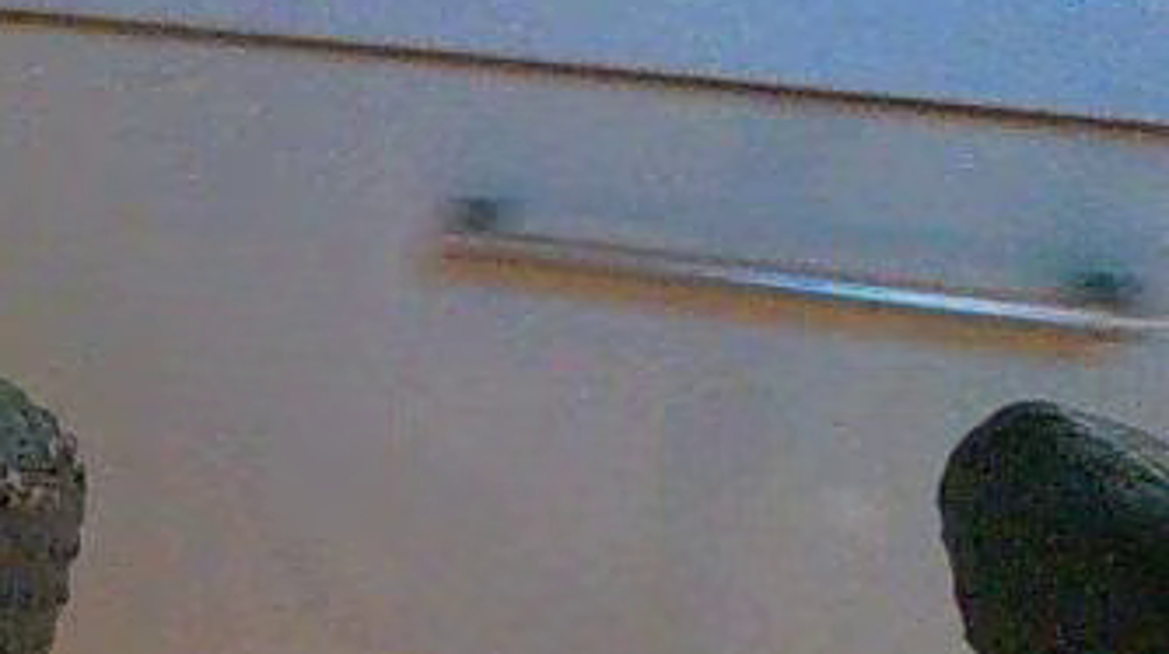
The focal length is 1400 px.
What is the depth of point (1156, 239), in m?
0.391
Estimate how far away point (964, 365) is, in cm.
41.9
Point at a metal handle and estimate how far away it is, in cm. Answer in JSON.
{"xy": [1097, 309], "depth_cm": 39.7}
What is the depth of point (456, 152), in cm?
42.5
